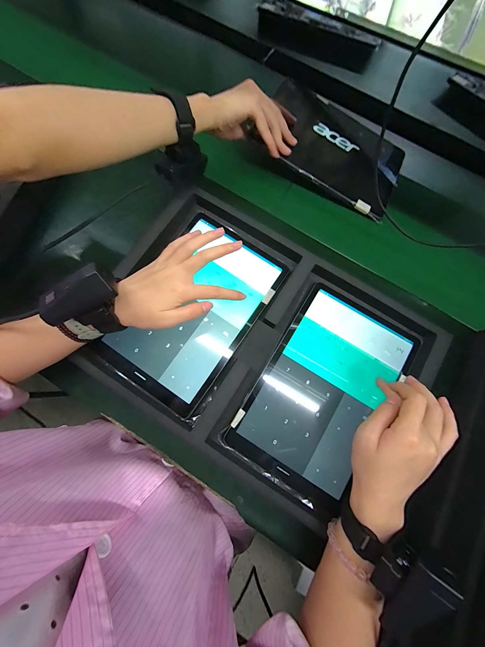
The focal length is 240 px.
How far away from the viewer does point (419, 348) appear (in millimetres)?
334

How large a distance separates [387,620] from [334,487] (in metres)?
0.146

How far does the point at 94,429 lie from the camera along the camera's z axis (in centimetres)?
31.5

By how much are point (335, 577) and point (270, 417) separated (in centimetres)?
15.9

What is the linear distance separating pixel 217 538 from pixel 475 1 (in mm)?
758

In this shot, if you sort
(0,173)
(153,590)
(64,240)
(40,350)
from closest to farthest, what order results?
(153,590) < (0,173) < (40,350) < (64,240)

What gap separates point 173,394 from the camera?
31.7 centimetres

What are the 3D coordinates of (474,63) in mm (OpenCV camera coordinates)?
(339, -380, 356)

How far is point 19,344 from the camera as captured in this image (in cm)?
27.0

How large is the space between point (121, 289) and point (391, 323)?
358 mm

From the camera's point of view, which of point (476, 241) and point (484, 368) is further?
point (476, 241)

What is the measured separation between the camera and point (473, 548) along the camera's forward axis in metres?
0.247

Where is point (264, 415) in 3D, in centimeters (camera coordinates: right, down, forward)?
(2.8, 11.9, 31.5)

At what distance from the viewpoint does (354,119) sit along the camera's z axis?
438 millimetres

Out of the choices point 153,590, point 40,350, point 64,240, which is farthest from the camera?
point 64,240

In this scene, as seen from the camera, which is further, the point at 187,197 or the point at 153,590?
the point at 187,197

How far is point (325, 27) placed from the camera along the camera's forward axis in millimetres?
486

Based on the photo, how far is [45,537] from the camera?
0.583 feet

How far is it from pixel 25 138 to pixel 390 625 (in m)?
0.612

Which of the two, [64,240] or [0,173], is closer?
[0,173]

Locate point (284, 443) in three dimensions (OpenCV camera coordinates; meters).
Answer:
(0.054, 0.151, 0.308)

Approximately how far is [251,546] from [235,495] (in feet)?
2.959

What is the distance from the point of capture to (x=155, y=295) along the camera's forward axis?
10.68 inches
